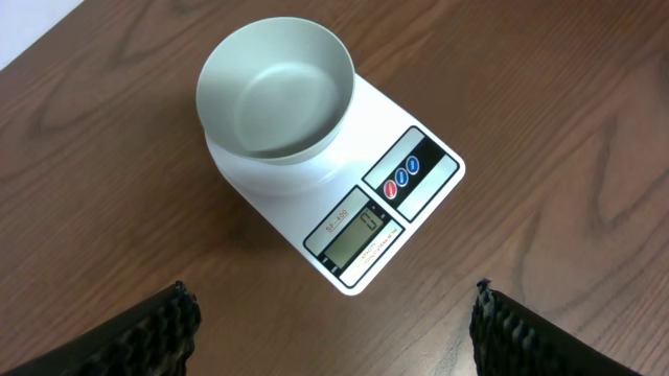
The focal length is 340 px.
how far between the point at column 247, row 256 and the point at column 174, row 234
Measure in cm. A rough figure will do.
Around 7 centimetres.
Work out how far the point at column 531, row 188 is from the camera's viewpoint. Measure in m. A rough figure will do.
Estimated at 0.29 metres.
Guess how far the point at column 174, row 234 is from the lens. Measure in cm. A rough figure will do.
About 31 centimetres from the camera.
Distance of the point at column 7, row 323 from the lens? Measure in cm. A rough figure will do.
About 31 centimetres from the camera.
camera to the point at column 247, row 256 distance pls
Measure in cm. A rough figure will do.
30 centimetres from the camera.
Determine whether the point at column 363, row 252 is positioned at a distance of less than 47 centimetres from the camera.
yes
